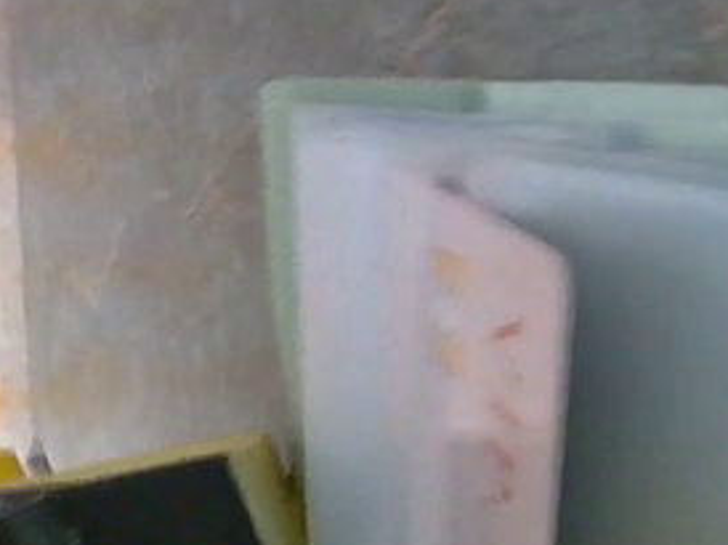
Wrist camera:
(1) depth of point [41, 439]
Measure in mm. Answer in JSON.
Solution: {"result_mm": 533}
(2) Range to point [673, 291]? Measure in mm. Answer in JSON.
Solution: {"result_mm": 80}
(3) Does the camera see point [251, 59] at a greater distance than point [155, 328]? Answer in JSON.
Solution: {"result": false}
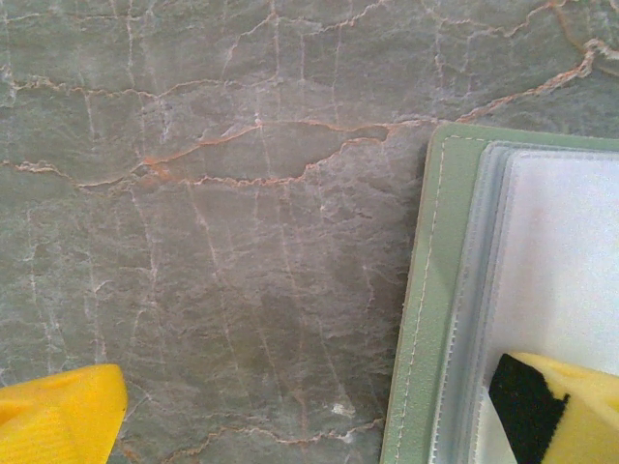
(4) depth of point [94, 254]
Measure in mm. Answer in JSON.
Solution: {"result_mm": 121}
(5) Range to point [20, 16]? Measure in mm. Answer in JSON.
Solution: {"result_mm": 123}
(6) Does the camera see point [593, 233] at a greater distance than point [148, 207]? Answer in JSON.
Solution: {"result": false}
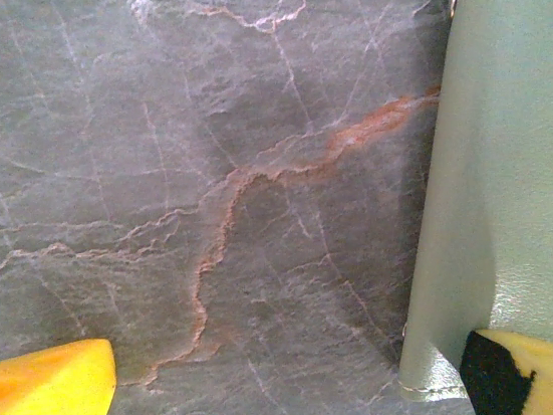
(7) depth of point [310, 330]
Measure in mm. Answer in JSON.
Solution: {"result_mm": 97}
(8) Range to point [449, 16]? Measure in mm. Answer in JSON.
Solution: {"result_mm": 83}
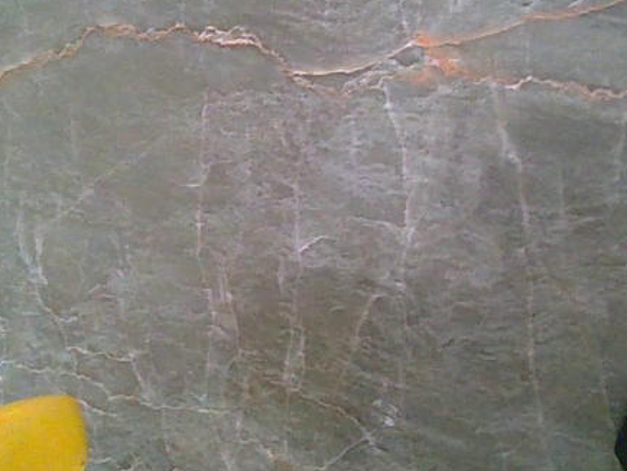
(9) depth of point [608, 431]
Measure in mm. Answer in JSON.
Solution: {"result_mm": 92}
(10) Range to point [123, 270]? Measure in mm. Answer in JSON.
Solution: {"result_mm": 127}
